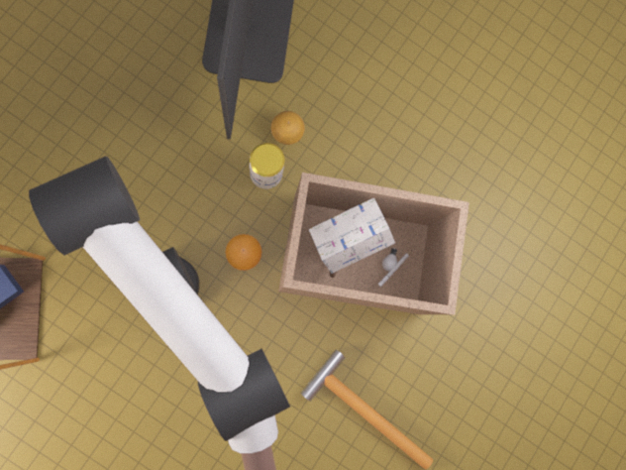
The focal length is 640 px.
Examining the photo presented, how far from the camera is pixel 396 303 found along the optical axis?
3.594ft

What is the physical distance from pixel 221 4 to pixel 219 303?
2.053ft

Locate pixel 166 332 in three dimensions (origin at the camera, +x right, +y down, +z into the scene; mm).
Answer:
(-182, 122, 808)

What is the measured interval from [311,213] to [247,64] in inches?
13.35

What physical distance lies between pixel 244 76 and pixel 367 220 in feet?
1.442

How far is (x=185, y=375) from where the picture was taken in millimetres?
1263

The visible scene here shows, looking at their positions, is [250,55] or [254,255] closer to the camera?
[254,255]

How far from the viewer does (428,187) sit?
4.443 feet

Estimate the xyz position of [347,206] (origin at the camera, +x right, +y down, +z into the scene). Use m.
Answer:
(0.069, -0.056, 1.278)

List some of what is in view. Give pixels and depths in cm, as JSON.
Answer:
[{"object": "box", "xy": [352, 235], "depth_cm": 112.8}, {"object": "block", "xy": [1, 287], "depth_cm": 121.2}, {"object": "can", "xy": [266, 166], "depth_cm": 120.5}, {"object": "hammer", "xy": [362, 408], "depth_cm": 126.0}]

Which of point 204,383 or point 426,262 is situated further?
point 426,262

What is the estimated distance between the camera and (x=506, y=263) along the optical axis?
1.349 m

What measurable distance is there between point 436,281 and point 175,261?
0.480 meters

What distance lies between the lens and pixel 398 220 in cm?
133.7

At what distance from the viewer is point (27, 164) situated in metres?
1.287

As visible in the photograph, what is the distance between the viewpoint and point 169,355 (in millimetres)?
1265

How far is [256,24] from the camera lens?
135.5 cm

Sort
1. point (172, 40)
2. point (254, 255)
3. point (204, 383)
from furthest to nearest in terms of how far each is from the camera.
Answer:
point (172, 40)
point (254, 255)
point (204, 383)
